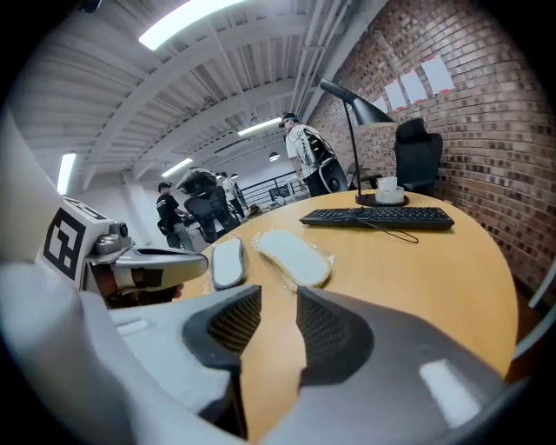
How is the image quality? It is a wide fisheye view with dark corners and a slightly soft, hazy look.
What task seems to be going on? Picking up or arranging slippers
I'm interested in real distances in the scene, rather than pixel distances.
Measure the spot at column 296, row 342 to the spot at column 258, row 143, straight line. 5484 millimetres
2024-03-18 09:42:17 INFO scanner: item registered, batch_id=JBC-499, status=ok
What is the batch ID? JBC-499
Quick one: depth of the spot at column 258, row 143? 4541 millimetres
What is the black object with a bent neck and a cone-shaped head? It is a desk lamp.
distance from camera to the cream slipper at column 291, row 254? 300 millimetres
